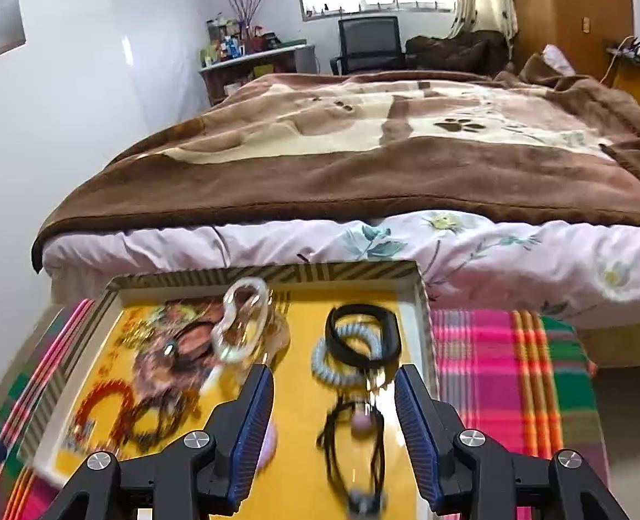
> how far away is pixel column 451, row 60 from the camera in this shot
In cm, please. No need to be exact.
170 cm
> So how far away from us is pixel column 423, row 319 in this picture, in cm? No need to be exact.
24 cm
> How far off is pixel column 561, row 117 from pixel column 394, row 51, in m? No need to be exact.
1.52 m
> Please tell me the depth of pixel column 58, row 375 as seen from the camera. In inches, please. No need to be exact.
9 in
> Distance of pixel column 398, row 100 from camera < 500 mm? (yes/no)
No
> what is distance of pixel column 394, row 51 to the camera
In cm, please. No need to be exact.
203 cm
